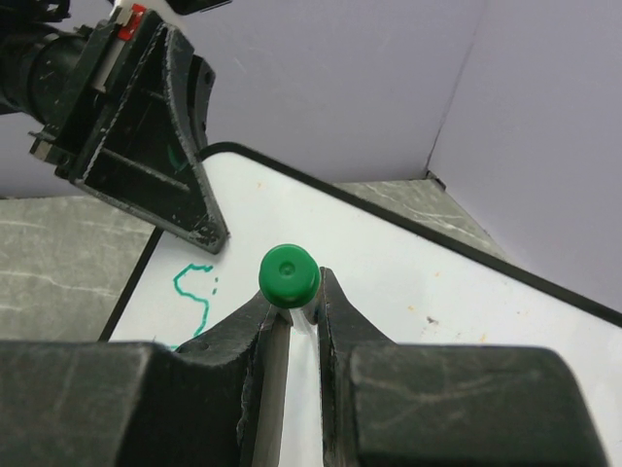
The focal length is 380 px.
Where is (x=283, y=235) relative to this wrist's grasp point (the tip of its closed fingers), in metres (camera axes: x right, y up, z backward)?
(-0.013, 0.016, -0.054)

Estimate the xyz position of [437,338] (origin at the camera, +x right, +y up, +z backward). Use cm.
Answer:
(5.7, -5.1, -18.1)

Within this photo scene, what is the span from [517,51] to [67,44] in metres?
0.559

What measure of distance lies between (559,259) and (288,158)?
0.430m

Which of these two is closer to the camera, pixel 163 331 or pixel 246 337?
pixel 246 337

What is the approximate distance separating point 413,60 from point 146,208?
1.760ft

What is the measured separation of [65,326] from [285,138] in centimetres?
40.0

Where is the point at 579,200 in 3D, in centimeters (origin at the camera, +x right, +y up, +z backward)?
(32.8, 3.8, -47.5)

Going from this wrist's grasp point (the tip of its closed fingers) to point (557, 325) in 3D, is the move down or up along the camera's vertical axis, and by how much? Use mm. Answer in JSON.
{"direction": "down", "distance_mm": 25}

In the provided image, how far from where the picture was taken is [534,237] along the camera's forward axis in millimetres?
544

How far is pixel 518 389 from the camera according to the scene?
0.032 meters

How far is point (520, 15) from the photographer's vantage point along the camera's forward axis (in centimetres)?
52.9

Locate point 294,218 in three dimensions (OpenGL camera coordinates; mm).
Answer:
(-12, 7, -203)

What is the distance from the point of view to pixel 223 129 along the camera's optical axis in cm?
57.8

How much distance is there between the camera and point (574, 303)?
17.4cm

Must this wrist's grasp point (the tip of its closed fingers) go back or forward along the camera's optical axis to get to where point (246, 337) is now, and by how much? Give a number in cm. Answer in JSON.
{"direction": "back", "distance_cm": 6.5}

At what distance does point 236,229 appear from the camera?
0.684ft

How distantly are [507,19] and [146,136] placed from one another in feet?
1.850

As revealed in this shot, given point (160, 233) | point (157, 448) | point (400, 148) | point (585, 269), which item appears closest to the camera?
point (157, 448)

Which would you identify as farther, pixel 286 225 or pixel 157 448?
pixel 286 225

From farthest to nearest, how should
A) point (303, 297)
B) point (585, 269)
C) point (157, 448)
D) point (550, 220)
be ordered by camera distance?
1. point (550, 220)
2. point (585, 269)
3. point (303, 297)
4. point (157, 448)

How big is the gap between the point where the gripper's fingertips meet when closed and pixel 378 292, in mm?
54

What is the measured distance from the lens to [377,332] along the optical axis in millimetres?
88

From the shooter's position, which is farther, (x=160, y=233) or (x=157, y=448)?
(x=160, y=233)

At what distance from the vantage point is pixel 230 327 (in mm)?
90

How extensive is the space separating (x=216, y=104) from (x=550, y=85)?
0.456 meters

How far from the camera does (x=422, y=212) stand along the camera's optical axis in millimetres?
624
